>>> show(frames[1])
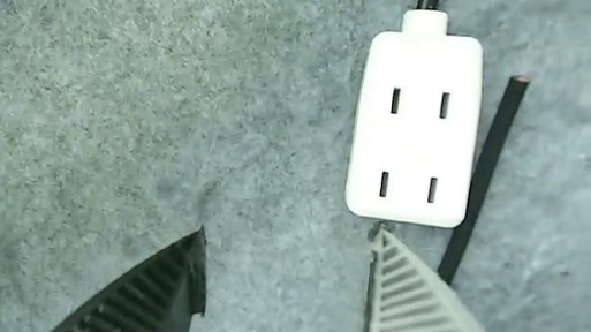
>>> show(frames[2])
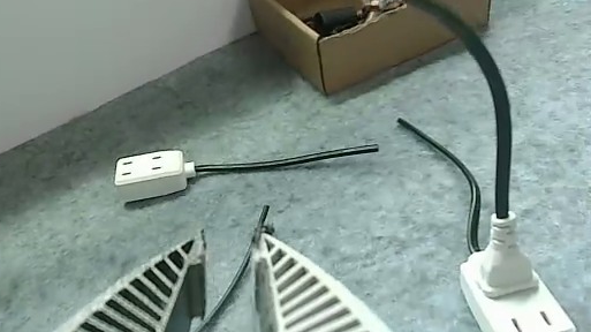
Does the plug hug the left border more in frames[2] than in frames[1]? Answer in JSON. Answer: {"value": "yes"}
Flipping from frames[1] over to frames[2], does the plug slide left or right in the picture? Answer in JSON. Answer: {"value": "left"}
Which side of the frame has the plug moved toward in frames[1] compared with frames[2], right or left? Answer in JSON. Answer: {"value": "right"}
